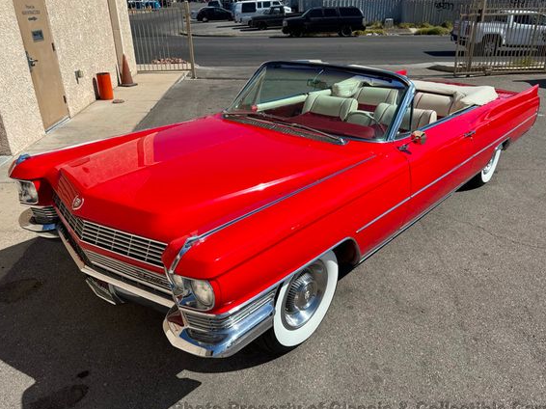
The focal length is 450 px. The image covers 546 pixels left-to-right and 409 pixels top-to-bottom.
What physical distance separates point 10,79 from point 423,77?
32.7 ft

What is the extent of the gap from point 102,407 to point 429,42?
22.7 m

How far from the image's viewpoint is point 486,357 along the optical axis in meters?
2.72

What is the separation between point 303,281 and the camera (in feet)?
8.87

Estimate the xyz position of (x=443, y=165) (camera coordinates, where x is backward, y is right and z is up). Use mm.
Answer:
(-3656, 1384, 318)

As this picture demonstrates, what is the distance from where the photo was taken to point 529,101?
17.2 feet

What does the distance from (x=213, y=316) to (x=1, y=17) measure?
19.6 ft

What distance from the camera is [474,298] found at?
3261 mm

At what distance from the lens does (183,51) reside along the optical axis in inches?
733

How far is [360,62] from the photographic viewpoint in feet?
50.5

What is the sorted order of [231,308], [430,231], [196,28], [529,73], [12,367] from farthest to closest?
[196,28], [529,73], [430,231], [12,367], [231,308]

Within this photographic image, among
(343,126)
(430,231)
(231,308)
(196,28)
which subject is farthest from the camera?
(196,28)

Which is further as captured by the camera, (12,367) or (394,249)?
(394,249)

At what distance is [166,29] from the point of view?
30.2m

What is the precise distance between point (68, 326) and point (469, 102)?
390 cm

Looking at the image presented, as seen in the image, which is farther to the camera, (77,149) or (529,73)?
(529,73)

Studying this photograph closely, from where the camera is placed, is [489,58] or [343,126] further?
[489,58]

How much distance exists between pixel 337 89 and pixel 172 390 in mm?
2536

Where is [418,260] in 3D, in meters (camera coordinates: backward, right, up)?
(-3.72, 1.20, -0.47)

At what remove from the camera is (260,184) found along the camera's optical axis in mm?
2653

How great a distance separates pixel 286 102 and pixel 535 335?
2.54 metres

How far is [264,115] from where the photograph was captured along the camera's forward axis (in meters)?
3.66

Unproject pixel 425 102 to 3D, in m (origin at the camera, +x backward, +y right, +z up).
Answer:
(-4.60, 1.57, 1.04)
